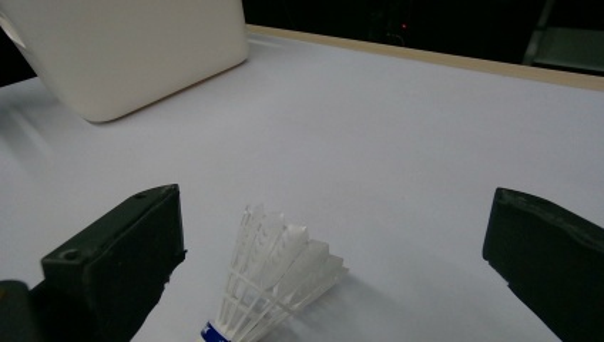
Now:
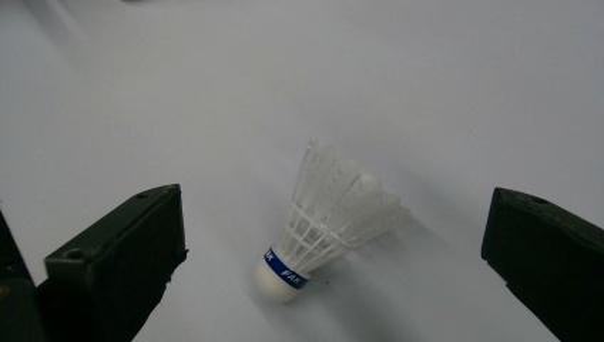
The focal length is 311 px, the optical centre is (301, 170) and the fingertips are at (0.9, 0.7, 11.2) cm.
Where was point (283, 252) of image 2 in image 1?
[221, 322]
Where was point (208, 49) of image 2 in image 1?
[166, 154]
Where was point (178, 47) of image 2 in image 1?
[138, 155]
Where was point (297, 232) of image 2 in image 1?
[242, 304]
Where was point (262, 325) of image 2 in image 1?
out of view
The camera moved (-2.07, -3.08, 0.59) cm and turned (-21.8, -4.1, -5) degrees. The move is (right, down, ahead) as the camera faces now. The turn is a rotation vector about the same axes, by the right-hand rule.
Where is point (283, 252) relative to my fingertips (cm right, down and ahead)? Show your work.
Match in image 1: (221, 322)
Lens distortion: small
Without the rotation = (221, 322) rotated by (21.8, 4.1, 5) degrees = (244, 186)
Disparity in y = 186 - 252 = -66 px
Pixels from centre = 186 - 170 = 16 px
Depth = (focal length × move down - pixels from centre × move ahead) / disparity = (311 × (-3.08) - 16 × 0.59) / (-66) = (-957.88 - 9.44) / (-66) = -967.32 / (-66) = 14.7 cm
Right of the camera = (x - centre x) × depth / focal length = (283 - 301) × 14.7 / 311 = -0.9 cm
Down from the camera = (y - centre y) × depth / focal length = (252 - 170) × 14.7 / 311 = 3.9 cm
From the fingertips = (right, down, depth) - fingertips = (-0.9, 3.9, 14.7) - (0.9, 0.7, 11.2) = (-1.8, 3.2, 3.5) cm
If I closed now, would that point be between the fingertips? no
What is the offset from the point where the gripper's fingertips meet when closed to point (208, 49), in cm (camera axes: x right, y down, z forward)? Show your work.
Match in image 1: (166, 154)
Lens distortion: small
Without the rotation = (166, 154) rotated by (21.8, 4.1, 5) degrees = (187, 17)
Disparity in y = 17 - 49 = -32 px
Pixels from centre = 17 - 170 = -153 px
Depth = (focal length × move down - pixels from centre × move ahead) / disparity = (311 × (-3.08) - (-153) × 0.59) / (-32) = (-957.88 - (-90.27)) / (-32) = -867.61 / (-32) = 27.1 cm
Right of the camera ≈ -8.1 cm
Down from the camera ≈ -10.7 cm
From the fingertips = (right, down, depth) - fingertips = (-8.1, -10.7, 27.1) - (0.9, 0.7, 11.2) = (-9.0, -11.4, 15.9) cm
If I closed now, would that point be between the fingertips? no
